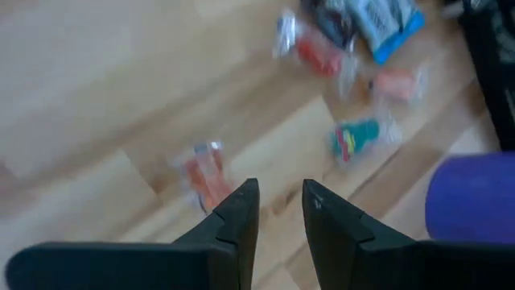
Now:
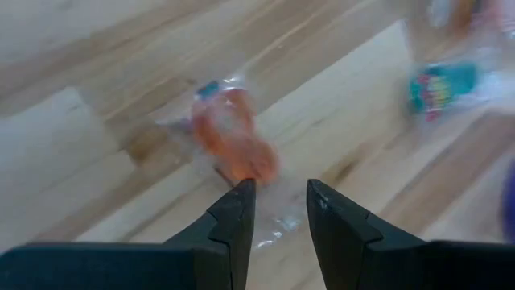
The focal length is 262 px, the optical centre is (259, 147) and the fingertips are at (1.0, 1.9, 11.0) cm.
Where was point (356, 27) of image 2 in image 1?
[291, 102]
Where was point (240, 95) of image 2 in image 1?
[216, 152]
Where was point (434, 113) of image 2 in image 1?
[348, 155]
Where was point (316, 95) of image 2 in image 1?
[266, 148]
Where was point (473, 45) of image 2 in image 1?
[374, 109]
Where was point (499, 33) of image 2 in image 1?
[390, 99]
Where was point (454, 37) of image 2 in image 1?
[360, 104]
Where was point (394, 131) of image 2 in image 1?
[324, 168]
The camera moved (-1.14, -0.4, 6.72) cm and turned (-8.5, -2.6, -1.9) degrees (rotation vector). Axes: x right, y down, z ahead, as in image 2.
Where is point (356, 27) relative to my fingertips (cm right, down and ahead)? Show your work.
In image 1: (291, 102)
Lens distortion: small
Corrected for the turn = (291, 102) rotated by (8.5, 2.6, 1.9) degrees = (307, 62)
Parallax in x = 307 − 356 = -49 px
Pixels from centre = 307 − 259 = 48 px
Depth = (focal length × move right − pixels from centre × move ahead) / parallax = (262 × (-1.14) − 48 × 6.72) / (-49) = (-298.68 − 322.56) / (-49) = -621.24 / (-49) = 12.7 cm
Right of the camera = (x − centre x) × depth / focal length = (356 − 259) × 12.7 / 262 = 4.7 cm
Down from the camera = (y − centre y) × depth / focal length = (27 − 147) × 12.7 / 262 = -5.8 cm
Offset = (right, down, depth) − fingertips = (4.7, -5.8, 12.7) − (1.0, 1.9, 11.0) = (3.7, -7.7, 1.7) cm
Between the fingers? no
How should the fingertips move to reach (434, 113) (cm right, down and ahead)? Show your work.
In image 1: (348, 155)
Lens distortion: small
Corrected for the turn = (348, 155) rotated by (8.5, 2.6, 1.9) degrees = (362, 119)
Parallax in x = 362 − 434 = -72 px
Pixels from centre = 362 − 259 = 103 px
Depth = (focal length × move right − pixels from centre × move ahead) / parallax = (262 × (-1.14) − 103 × 6.72) / (-72) = (-298.68 − 692.16) / (-72) = -990.84 / (-72) = 13.8 cm
Right of the camera ≈ 9.4 cm
Down from the camera ≈ -1.8 cm
Offset = (right, down, depth) − fingertips = (9.4, -1.8, 13.8) − (1.0, 1.9, 11.0) = (8.4, -3.7, 2.8) cm
Between the fingers? no
